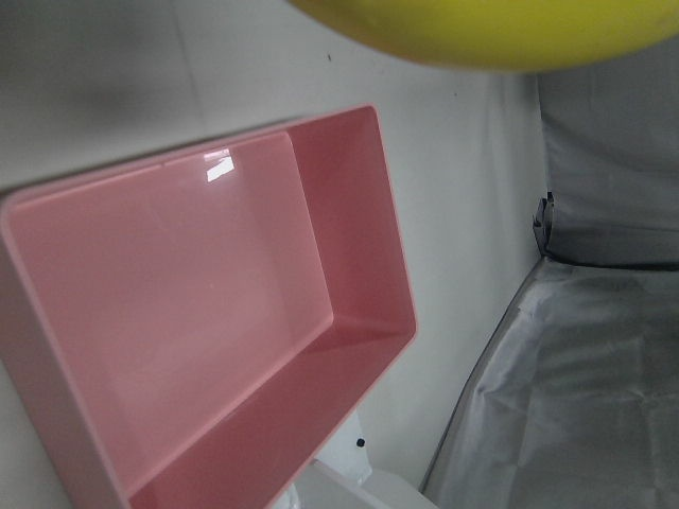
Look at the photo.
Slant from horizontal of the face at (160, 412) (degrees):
1°
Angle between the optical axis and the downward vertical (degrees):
57°
